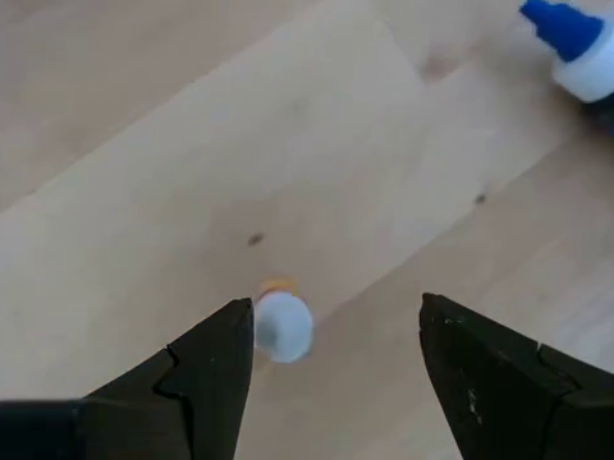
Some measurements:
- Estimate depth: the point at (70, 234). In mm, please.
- 134 mm
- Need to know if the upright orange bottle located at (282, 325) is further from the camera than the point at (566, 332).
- no
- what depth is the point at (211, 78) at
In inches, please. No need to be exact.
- 5 in
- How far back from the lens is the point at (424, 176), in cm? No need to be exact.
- 15 cm
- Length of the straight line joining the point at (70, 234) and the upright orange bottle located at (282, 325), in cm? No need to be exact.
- 8 cm
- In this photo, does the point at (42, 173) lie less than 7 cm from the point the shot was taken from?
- no
